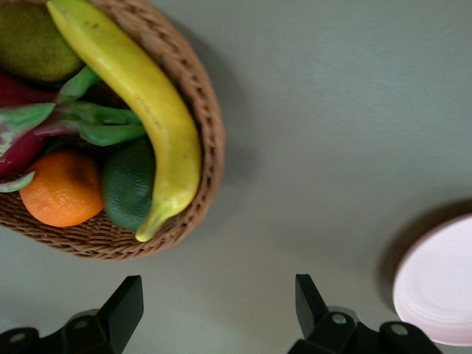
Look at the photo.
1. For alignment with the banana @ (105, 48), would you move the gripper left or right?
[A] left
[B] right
A
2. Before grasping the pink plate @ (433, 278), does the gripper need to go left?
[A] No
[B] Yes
A
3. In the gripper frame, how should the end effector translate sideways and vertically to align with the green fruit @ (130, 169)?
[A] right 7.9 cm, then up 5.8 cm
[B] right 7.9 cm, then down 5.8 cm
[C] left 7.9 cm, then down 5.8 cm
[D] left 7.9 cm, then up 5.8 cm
D
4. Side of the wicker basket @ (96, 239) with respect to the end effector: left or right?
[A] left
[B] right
A
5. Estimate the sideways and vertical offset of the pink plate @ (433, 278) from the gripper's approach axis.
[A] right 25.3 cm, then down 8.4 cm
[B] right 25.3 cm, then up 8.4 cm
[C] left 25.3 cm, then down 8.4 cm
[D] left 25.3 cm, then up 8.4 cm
A
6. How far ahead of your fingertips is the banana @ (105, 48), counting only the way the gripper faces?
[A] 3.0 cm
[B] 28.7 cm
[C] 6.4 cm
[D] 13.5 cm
C
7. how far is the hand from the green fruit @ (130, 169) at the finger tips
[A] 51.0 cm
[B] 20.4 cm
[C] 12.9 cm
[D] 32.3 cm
C
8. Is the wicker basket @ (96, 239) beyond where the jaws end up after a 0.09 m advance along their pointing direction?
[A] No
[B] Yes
B
